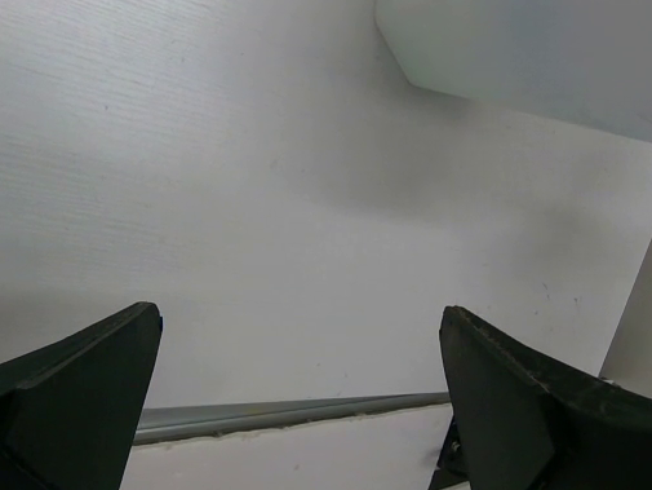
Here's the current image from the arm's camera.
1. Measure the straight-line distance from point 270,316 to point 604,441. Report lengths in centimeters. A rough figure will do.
~36 centimeters
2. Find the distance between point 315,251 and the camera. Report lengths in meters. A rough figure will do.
Maybe 0.42 meters.
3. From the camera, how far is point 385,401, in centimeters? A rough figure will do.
About 53 centimeters from the camera.
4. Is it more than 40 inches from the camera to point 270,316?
No.
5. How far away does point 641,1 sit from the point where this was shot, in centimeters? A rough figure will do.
I'd estimate 22 centimeters.
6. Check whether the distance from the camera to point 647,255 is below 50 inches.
Yes.
